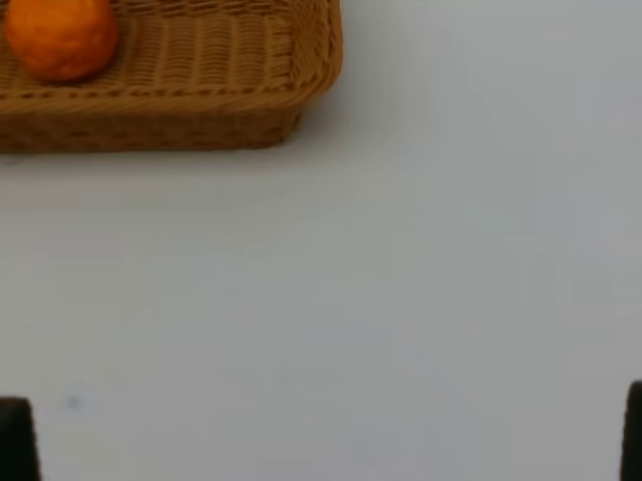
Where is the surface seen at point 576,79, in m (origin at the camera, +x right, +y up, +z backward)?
(0.179, 0.113, -0.595)

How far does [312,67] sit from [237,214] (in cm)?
10.5

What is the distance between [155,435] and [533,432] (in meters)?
0.184

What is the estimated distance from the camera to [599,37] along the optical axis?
62.7 cm

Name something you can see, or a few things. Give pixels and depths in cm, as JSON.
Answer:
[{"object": "tan basket", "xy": [276, 87], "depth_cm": 48.6}, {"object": "orange", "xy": [59, 25], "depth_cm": 54.9}]

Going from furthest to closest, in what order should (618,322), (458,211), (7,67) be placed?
(7,67), (458,211), (618,322)

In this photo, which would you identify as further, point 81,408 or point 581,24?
point 581,24

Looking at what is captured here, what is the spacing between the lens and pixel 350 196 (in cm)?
52.3

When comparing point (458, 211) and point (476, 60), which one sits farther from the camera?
point (476, 60)

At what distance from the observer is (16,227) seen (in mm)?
511

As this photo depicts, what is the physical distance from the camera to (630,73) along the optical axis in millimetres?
597

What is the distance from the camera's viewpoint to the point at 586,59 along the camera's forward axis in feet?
1.999

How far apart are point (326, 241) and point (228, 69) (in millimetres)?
171

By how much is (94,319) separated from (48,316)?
26mm

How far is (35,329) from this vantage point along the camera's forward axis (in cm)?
46.0

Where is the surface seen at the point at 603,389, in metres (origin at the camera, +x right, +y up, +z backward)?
(0.141, -0.074, -0.431)

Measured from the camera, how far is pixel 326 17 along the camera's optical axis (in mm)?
528

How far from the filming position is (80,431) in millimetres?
419
